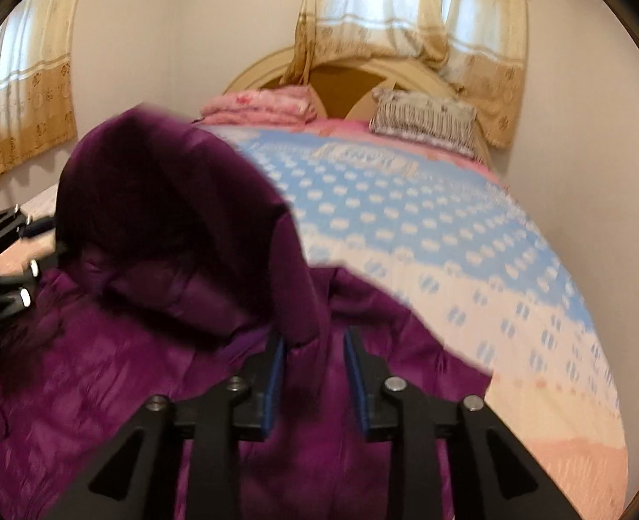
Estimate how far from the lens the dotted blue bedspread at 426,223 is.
The camera is 0.435 metres from the dotted blue bedspread at 426,223.
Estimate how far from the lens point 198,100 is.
The camera is 1.634 metres from point 198,100.
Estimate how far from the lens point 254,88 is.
The camera is 1.468 metres from point 254,88.
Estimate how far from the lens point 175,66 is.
The camera is 1.494 metres from point 175,66.
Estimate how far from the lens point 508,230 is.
The camera is 0.471 metres from point 508,230.
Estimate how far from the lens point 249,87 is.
The camera is 1.471 metres from point 249,87.
